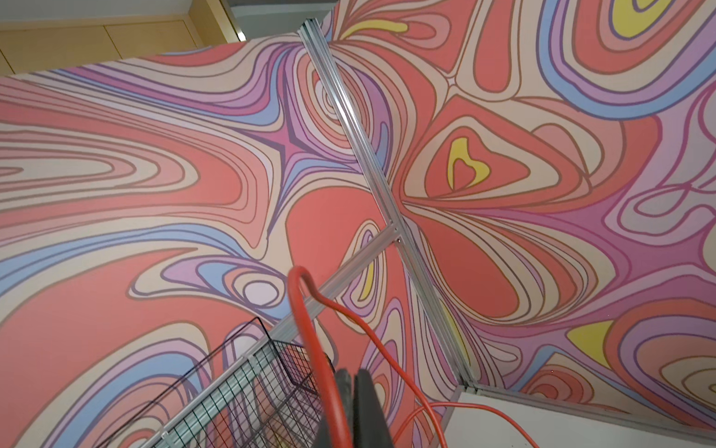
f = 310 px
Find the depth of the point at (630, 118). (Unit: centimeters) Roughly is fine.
Approximately 45 cm.
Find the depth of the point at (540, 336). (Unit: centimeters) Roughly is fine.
Approximately 70 cm.
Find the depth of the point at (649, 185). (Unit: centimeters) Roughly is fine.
Approximately 47 cm.
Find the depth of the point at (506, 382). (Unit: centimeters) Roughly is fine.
Approximately 83 cm.
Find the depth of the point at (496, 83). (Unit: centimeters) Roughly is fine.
Approximately 53 cm.
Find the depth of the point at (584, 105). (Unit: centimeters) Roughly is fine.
Approximately 48 cm.
